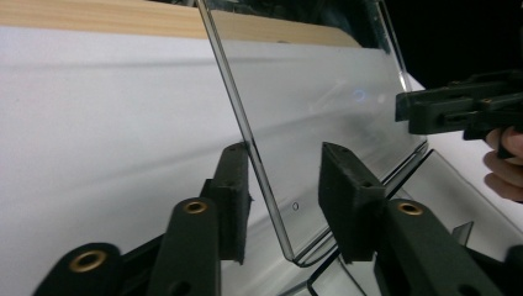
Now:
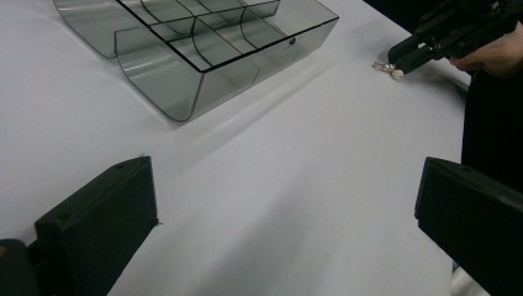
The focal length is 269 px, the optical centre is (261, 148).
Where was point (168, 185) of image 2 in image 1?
out of view
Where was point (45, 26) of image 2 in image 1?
out of view
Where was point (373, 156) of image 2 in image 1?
out of view
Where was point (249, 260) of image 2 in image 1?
out of view
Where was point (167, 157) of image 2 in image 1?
out of view
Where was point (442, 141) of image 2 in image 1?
out of view
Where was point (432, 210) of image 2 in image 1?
on the gripper
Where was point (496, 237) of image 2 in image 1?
on the gripper
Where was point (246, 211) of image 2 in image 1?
out of view
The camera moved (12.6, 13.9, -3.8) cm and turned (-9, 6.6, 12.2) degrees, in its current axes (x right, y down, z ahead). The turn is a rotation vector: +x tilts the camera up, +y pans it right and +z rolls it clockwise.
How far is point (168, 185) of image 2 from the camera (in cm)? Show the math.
Match in image 1: out of view, so can't triangulate
Depth by eye: about 13.5 cm
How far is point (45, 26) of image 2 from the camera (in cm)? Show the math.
Match in image 1: out of view, so can't triangulate
Depth by eye: about 16.3 cm
